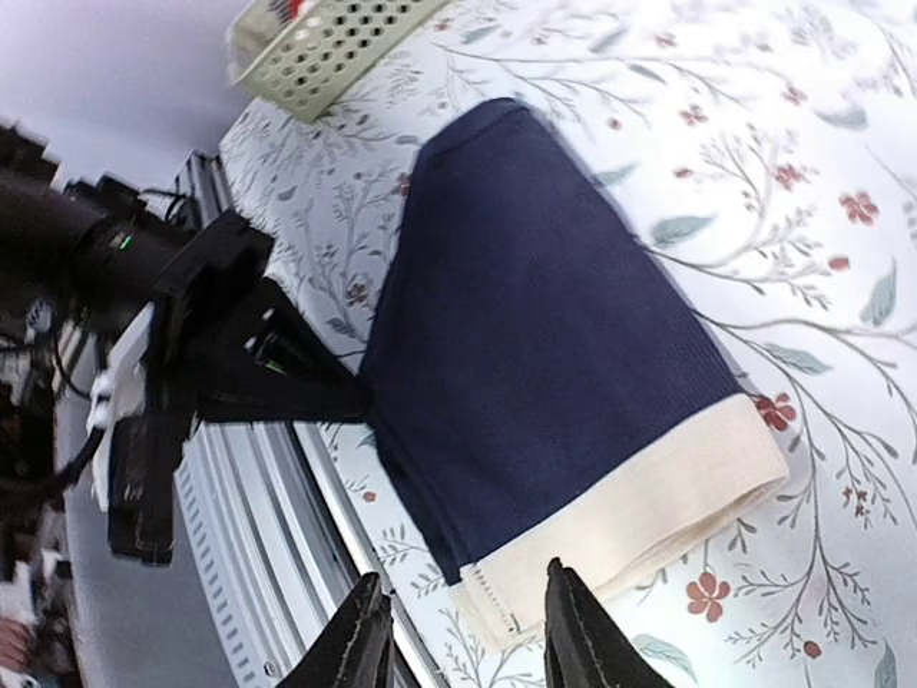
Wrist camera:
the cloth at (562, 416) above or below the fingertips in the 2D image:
above
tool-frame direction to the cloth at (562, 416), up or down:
down
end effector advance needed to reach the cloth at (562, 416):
0.104 m
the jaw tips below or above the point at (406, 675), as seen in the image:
above
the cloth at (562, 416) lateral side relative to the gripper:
right
